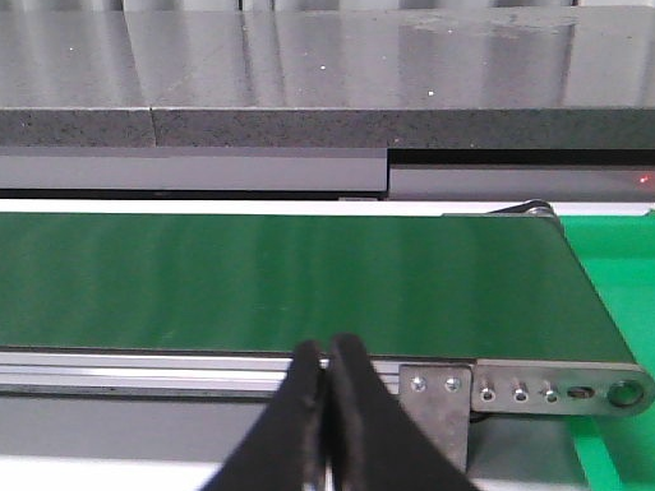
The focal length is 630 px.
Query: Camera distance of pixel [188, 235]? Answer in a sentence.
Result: From the look of it, pixel [188, 235] is 408 millimetres from the camera.
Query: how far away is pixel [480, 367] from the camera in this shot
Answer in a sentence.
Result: Pixel [480, 367] is at a depth of 293 millimetres.
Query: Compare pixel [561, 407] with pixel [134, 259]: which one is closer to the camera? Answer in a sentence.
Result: Comparing how far pixel [561, 407] and pixel [134, 259] are from the camera, the nearer is pixel [561, 407].
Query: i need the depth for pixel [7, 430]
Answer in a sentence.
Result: Pixel [7, 430] sits 356 millimetres from the camera.
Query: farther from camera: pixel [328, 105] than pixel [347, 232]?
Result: yep
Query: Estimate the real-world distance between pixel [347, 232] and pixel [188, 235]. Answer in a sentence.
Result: The 3D distance between pixel [347, 232] and pixel [188, 235] comes to 104 millimetres.
